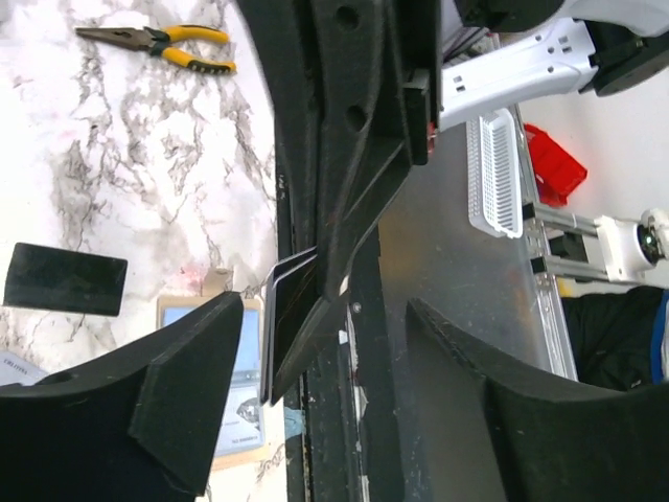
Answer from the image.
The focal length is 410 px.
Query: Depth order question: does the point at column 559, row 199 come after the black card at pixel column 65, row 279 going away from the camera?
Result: yes
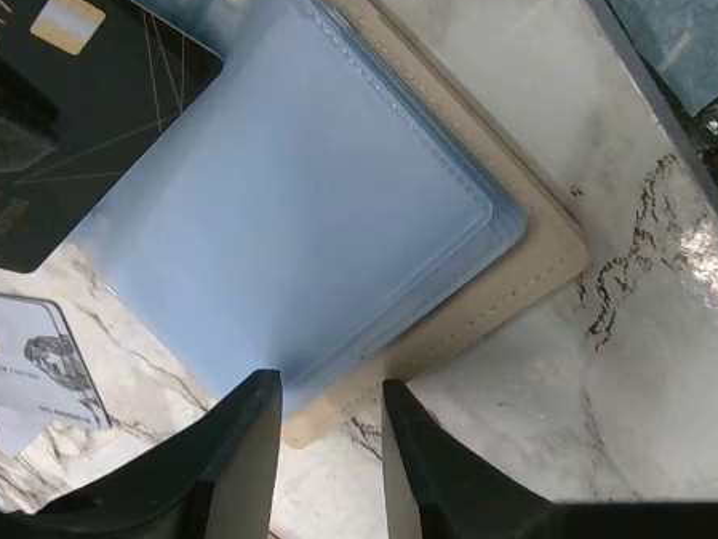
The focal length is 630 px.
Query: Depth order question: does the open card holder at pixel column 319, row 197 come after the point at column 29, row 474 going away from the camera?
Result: no
